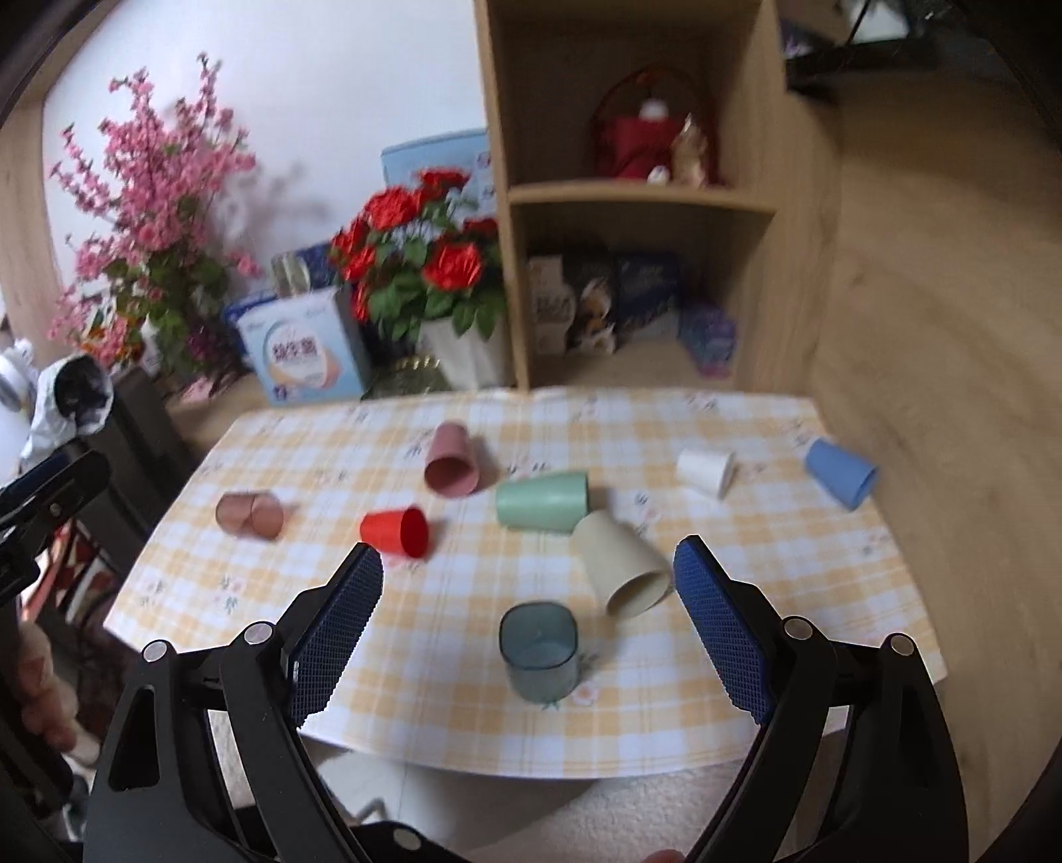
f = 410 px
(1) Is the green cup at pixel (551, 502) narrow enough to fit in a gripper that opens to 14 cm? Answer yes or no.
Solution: Yes
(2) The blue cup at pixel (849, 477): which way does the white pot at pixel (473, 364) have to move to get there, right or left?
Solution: right
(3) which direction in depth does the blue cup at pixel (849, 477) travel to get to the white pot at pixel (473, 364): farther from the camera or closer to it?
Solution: farther
